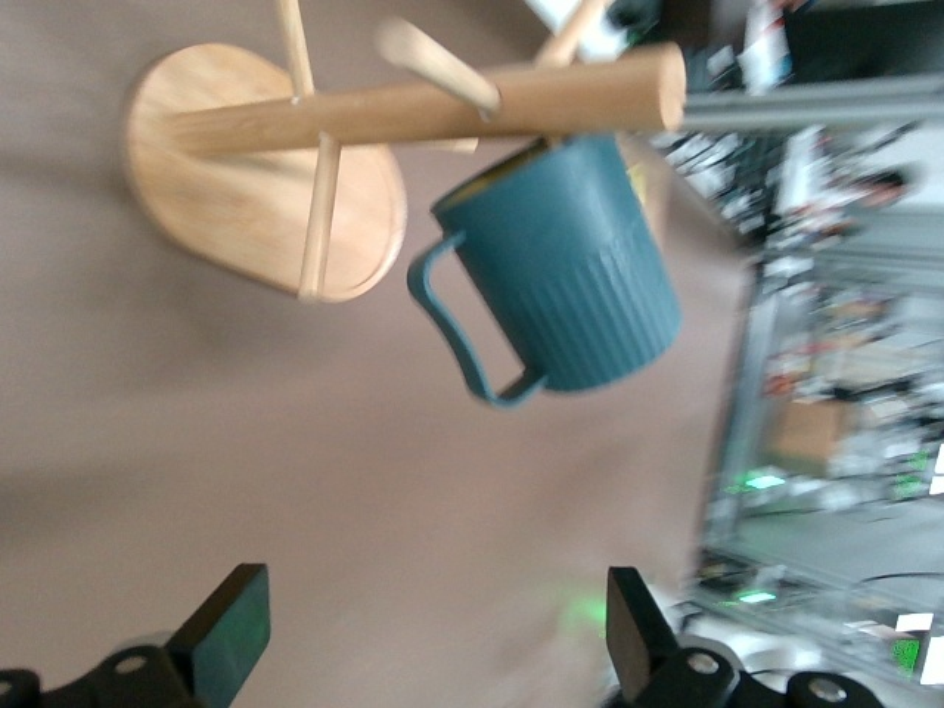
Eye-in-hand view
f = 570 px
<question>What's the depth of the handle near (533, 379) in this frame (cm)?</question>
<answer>It's roughly 25.0cm from the lens.</answer>
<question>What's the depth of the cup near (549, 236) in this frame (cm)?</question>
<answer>It's roughly 21.1cm from the lens.</answer>
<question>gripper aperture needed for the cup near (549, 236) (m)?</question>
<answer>Looks like 0.094m.</answer>
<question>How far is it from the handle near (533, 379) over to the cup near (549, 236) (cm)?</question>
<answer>Best guess: 6.7cm.</answer>
